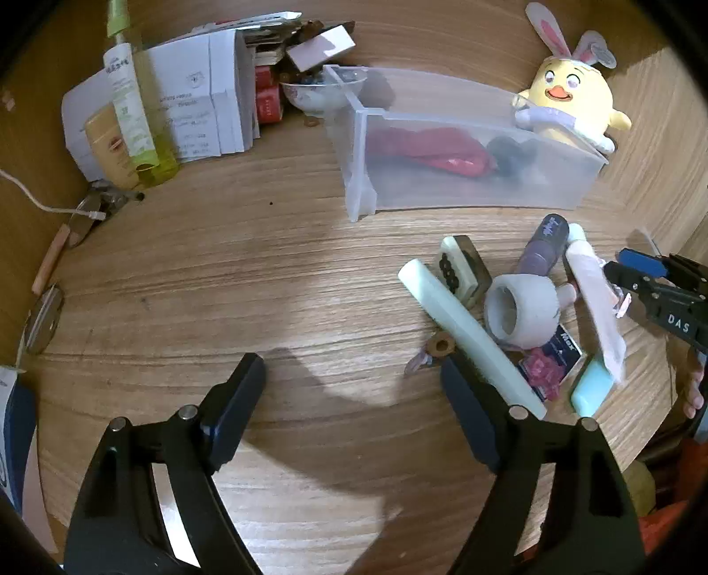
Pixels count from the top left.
1. Check: point (529, 231) nearer than 50 centimetres to camera? Return a boolean.
true
2. Is point (438, 499) less than 4 centimetres from the camera? Return a boolean.
false
3. From this vantage point, how far off is point (394, 217)? I need it in centimeters.
18.6
4. How far is point (144, 378) from me, looking through this camera? I need it in centimeters.
11.0
5. Looking at this photo, what's the depth of point (440, 251)? I need it in centimeters.
14.9
6. Point (451, 340) — depth? I need it in centimeters.
12.2
7. I'm checking: point (305, 340) further than 20 centimetres from the camera? Return a boolean.
false
8. Point (438, 499) from point (451, 340), distance? I need it in centimeters.
7.6
